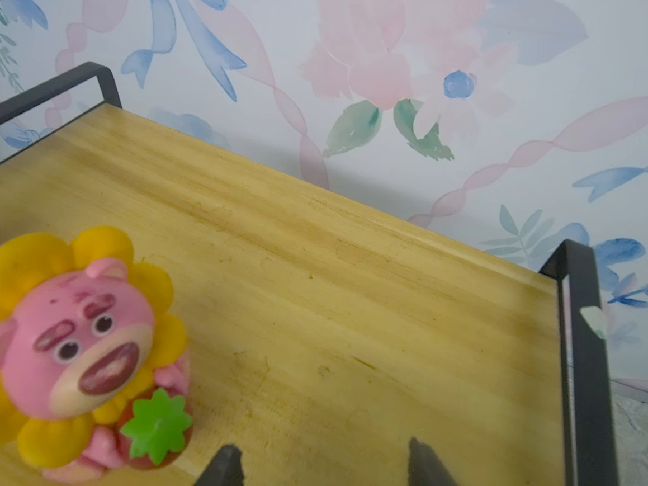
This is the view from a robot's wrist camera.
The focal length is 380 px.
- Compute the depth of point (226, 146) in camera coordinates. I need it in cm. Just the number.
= 51.5
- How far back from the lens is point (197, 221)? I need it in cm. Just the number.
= 19.0
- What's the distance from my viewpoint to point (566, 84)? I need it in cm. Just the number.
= 35.9
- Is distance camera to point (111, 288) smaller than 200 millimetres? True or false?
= True
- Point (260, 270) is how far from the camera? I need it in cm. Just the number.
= 17.6
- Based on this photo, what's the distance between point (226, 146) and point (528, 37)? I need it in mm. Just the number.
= 366
